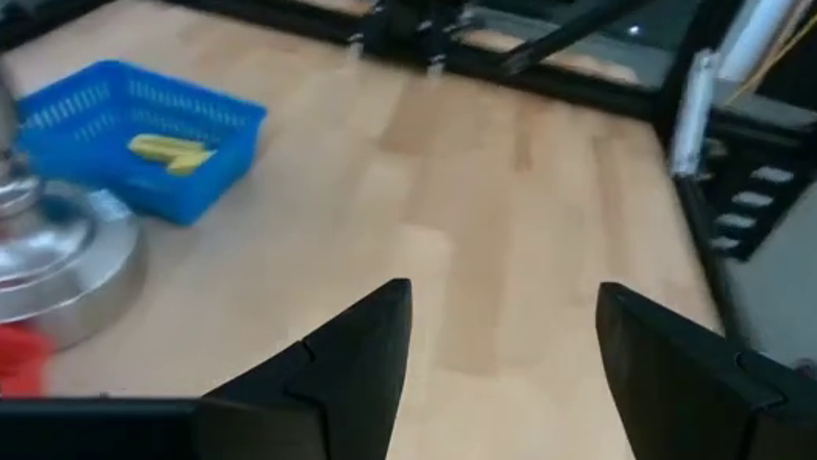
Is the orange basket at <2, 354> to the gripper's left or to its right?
Left.
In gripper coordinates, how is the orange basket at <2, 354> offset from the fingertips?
Left: 23.4 centimetres; down: 9.4 centimetres; forward: 11.1 centimetres.
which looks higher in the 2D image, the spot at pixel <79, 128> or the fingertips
The spot at pixel <79, 128>.
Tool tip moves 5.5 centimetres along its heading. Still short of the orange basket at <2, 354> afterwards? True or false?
True.
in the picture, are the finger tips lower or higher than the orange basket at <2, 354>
Higher.
